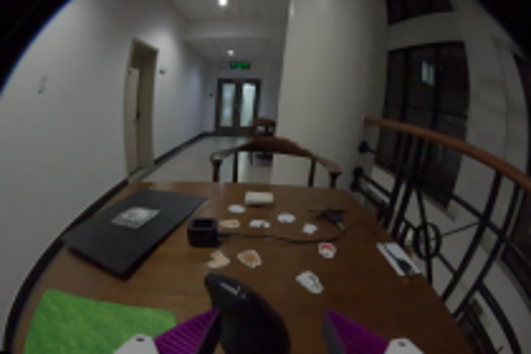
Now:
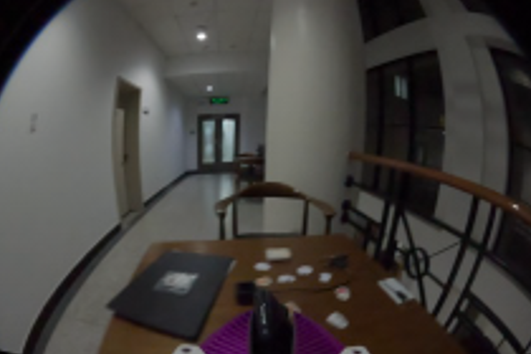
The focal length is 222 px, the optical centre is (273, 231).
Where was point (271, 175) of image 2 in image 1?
[280, 134]
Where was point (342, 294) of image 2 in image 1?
[325, 251]
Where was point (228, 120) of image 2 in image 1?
[249, 85]
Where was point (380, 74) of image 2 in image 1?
[406, 58]
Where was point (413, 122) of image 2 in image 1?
[437, 107]
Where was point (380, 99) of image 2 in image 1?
[405, 80]
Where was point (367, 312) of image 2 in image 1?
[355, 278]
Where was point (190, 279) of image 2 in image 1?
[150, 214]
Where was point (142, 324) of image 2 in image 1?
[86, 257]
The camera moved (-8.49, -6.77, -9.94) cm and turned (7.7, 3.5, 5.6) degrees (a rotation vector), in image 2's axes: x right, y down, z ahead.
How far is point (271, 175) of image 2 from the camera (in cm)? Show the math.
Match in image 1: (280, 134)
Lens distortion: too large to triangulate
Depth ≈ 178.6 cm
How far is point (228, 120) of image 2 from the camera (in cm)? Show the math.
Match in image 1: (249, 85)
Lens distortion: too large to triangulate
Depth ≈ 619.7 cm
